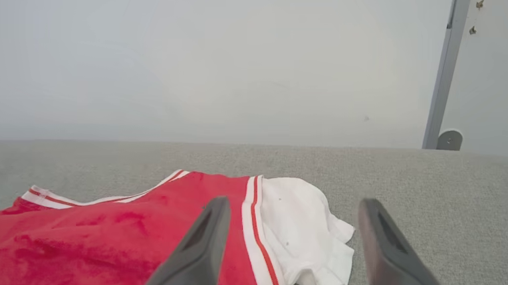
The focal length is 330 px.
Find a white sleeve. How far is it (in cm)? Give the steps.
Pixel: (306, 234)
Opposite edges: (267, 241), (347, 241)
Size in the image = 347 - 267 = 80 px
Real size ≈ 6.7 cm
Distance from the camera = focal length × real size / size in the image = 330 × 6.7 / 80 = 27.6 cm
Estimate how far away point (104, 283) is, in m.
0.25
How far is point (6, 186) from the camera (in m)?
0.38
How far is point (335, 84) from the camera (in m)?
0.53
